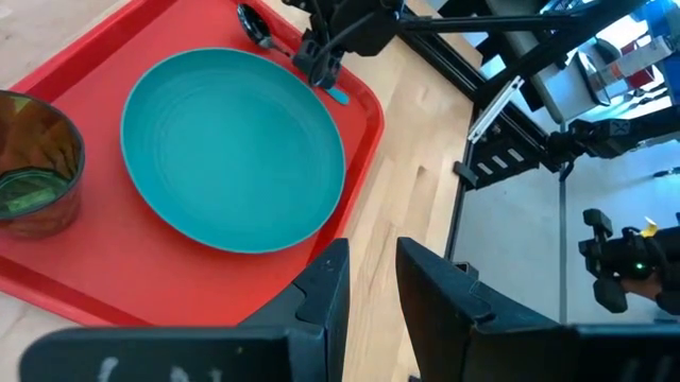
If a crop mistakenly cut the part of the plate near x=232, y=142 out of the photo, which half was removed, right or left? left
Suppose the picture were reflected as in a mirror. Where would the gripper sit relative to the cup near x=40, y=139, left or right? left
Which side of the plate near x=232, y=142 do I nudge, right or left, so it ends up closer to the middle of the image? left
